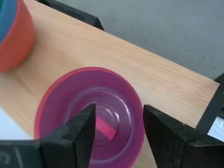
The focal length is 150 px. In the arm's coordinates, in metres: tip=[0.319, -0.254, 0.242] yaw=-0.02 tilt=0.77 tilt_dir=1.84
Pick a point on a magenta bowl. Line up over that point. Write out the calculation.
Magenta bowl: at (62, 102)
Where the gripper would land: (131, 121)
Offset right in the image ≈ -0.082 m
Offset up in the image ≈ 0.022 m
Image right, in the arm's axes = (cos(yaw), sin(yaw)) = (cos(-0.02), sin(-0.02)) = (1.000, -0.020)
Image up, in the arm's axes = (-sin(yaw), cos(yaw)) = (0.020, 1.000)
Move = offset right × image right + offset up × image up = -0.082 × (1.000, -0.020) + 0.022 × (0.020, 1.000) = (-0.082, 0.024) m
Goal = tip + move = (0.319, -0.254) + (-0.082, 0.024) = (0.237, -0.230) m
Length of the move = √((-0.082)² + 0.024²) = 0.085 m
Already lined up (within 0.02 m)? 0.085 ≥ 0.02, so no
